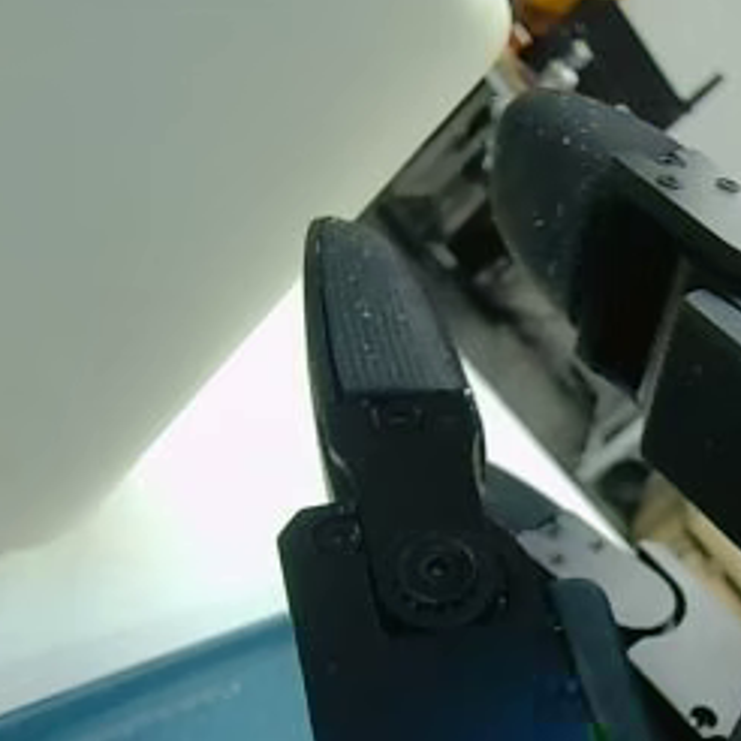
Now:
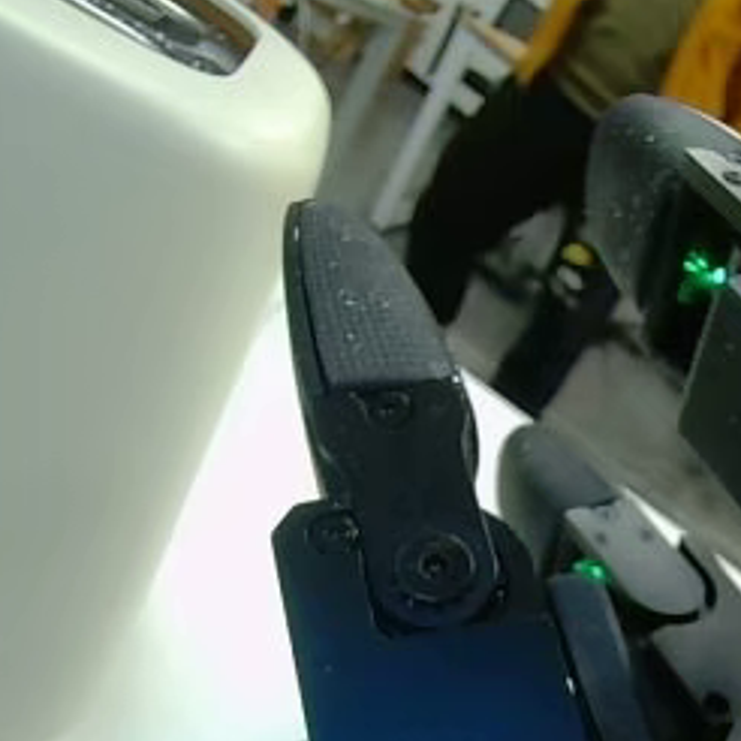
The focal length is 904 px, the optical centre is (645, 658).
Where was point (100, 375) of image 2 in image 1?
[262, 170]
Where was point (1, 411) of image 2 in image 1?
[149, 175]
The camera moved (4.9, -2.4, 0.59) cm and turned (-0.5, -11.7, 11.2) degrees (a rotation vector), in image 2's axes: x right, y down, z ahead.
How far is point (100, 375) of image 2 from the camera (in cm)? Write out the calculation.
Same point in image 1: (262, 170)
Lens distortion: small
Without the rotation = (262, 170) rotated by (0.5, 11.7, -11.2) degrees = (383, 256)
Shift in x = 383 - 100 = 283 px
Pixels from centre = 383 - 645 = -262 px
Depth = (focal length * move right - pixels from centre * move ahead) / shift = (904 * 4.9 - (-262) * 0.59) / 283 = (4429.6 - (-154.58)) / 283 = 4584.18 / 283 = 16.2 cm
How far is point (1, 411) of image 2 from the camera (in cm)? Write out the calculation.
Same point in image 1: (149, 175)
Lens distortion: small
Without the rotation = (149, 175) rotated by (0.5, 11.7, -11.2) degrees = (291, 289)
Shift in x = 291 - 1 = 290 px
Pixels from centre = 291 - 645 = -354 px
Depth = (focal length * move right - pixels from centre * move ahead) / shift = (904 * 4.9 - (-354) * 0.59) / 290 = (4429.6 - (-208.86)) / 290 = 4638.46 / 290 = 16.0 cm
